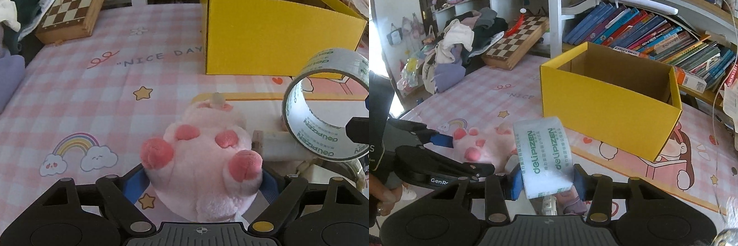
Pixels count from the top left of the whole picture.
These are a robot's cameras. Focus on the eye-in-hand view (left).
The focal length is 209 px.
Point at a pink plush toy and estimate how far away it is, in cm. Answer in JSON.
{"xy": [202, 160], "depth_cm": 12.3}
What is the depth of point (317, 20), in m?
0.219
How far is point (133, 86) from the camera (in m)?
0.274
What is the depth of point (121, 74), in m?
0.291
